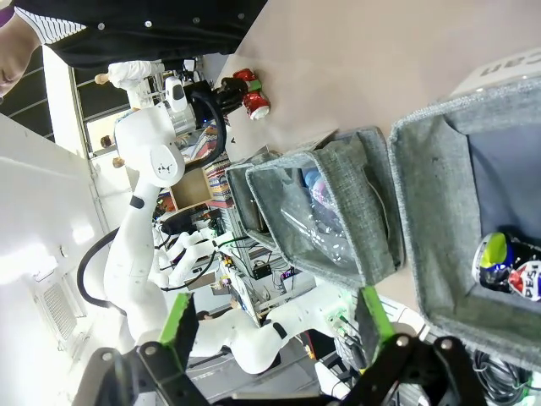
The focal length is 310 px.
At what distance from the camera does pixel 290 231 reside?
653 mm

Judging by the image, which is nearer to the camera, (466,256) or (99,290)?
(466,256)

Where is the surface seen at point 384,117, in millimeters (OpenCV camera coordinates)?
(149, -120, 372)

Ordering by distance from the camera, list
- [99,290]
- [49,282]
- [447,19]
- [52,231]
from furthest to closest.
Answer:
[99,290] → [52,231] → [49,282] → [447,19]

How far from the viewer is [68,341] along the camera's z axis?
2313 mm

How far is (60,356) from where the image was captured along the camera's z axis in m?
2.05

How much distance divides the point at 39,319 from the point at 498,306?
2.97 m

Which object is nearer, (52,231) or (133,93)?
(52,231)

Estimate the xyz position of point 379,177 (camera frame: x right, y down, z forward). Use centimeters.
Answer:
(14.8, -4.3, 39.6)

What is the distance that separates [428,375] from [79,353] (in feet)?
11.06

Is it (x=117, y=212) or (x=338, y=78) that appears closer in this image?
(x=338, y=78)

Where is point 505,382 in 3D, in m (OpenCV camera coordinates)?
(0.442, 0.326, 0.380)

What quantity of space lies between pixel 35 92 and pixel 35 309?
179.30 inches

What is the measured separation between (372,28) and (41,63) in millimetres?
6643

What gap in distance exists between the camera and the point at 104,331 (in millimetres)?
3240

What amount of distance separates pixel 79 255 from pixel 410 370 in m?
4.23

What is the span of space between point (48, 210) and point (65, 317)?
4.177 feet

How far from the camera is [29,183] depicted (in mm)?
2546

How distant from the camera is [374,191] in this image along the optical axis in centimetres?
38.5

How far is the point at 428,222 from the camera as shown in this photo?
29.5cm

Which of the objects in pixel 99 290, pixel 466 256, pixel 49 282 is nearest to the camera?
pixel 466 256

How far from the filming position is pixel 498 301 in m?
0.26

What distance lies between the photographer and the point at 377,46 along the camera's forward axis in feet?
1.08
